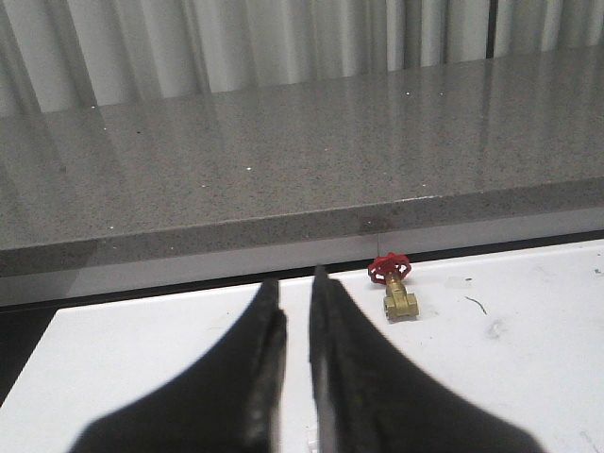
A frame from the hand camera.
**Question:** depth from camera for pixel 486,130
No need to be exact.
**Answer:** ~72 centimetres

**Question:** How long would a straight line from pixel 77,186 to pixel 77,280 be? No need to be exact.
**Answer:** ~18 centimetres

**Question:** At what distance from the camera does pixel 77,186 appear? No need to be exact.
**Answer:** ~70 centimetres

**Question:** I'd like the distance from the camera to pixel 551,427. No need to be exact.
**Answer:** ~38 centimetres

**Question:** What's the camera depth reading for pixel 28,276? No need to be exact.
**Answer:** ~58 centimetres

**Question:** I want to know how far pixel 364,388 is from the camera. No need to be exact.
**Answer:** ~7 centimetres

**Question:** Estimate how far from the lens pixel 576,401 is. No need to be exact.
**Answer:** ~40 centimetres

